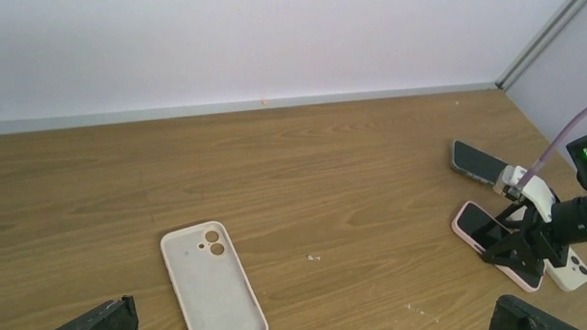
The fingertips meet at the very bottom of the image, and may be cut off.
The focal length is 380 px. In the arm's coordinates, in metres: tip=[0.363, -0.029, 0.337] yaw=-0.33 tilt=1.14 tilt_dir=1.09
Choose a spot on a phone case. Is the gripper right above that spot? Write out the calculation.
Phone case: at (222, 312)
Spot straight below the gripper: below the image
Gap right in the image ≈ -0.002 m
Gap up in the image ≈ 0.113 m
Image right, in the arm's axes = (cos(yaw), sin(yaw)) = (cos(-0.33), sin(-0.33)) = (0.946, -0.324)
Image up, in the arm's axes = (-sin(yaw), cos(yaw)) = (0.324, 0.946)
Move = gap right × image right + gap up × image up = -0.002 × (0.946, -0.324) + 0.113 × (0.324, 0.946) = (0.035, 0.108) m
Goal = tip + move = (0.363, -0.029) + (0.035, 0.108) = (0.398, 0.079) m
Length of the move = √(0.035² + 0.108²) = 0.114 m
Lined up (within 0.02 m)? 0.114 ≥ 0.02, so no
